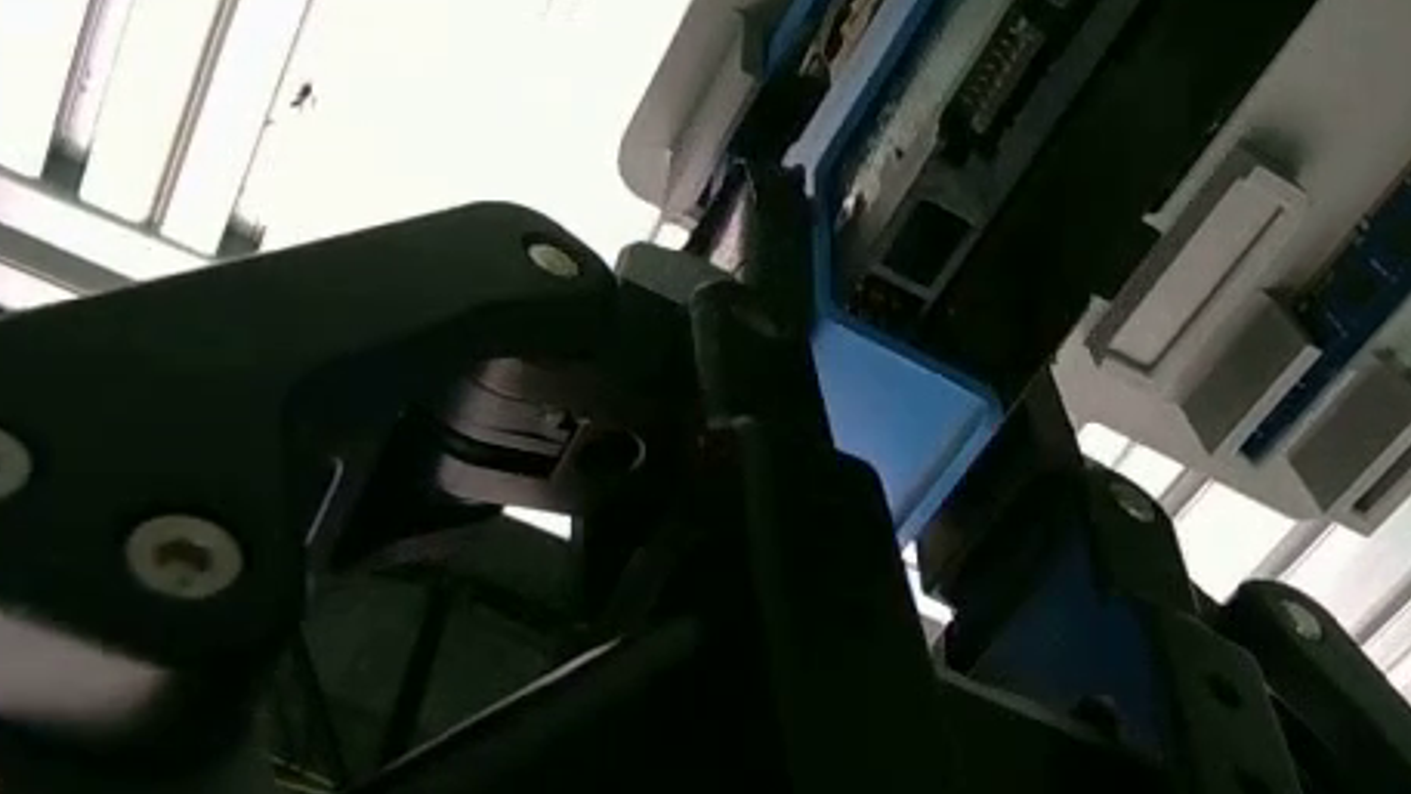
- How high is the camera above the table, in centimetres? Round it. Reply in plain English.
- The lens's height over the table is 26 centimetres.
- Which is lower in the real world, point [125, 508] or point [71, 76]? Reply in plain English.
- Of point [125, 508] and point [71, 76], point [71, 76] is lower.
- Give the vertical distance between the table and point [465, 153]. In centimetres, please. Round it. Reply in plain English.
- Point [465, 153] is 0 centimetres above the table.
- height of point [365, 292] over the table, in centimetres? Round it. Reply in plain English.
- Measured up from the table, point [365, 292] is at 18 centimetres.
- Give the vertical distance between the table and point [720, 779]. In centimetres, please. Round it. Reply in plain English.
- Relative to the table, the height of point [720, 779] is 21 centimetres.
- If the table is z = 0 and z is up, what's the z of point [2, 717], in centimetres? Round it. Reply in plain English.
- Measured up from the table, point [2, 717] is at 22 centimetres.
